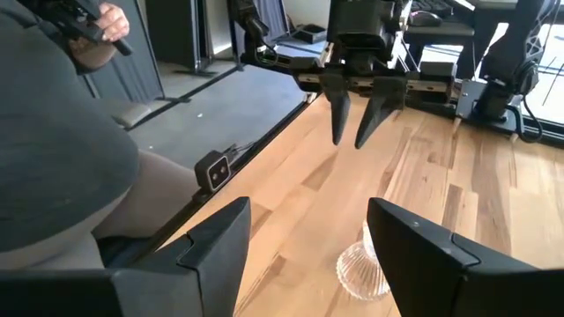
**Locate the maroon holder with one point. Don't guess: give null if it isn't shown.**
null

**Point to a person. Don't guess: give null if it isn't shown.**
(62, 167)

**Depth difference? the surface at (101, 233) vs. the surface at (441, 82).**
around 13.8 inches

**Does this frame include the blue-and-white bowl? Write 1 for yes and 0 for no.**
0

